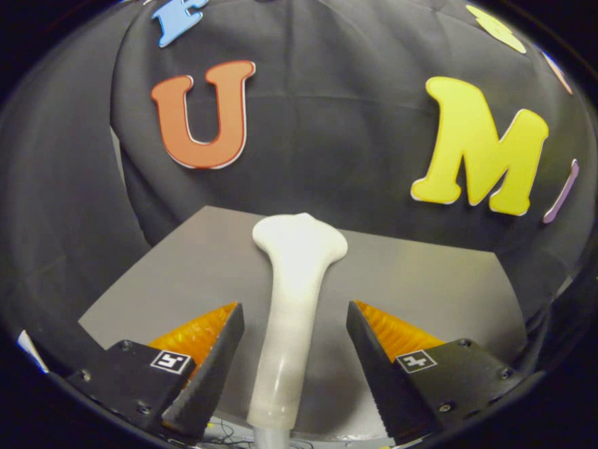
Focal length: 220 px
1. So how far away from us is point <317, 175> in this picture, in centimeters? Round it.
42 centimeters
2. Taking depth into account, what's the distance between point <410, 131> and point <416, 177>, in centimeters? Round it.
11 centimeters
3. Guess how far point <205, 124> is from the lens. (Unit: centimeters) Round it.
40 centimeters
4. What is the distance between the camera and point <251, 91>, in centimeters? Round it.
34 centimeters
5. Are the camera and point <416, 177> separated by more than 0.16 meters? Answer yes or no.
yes
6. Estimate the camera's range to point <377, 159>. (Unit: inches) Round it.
15 inches
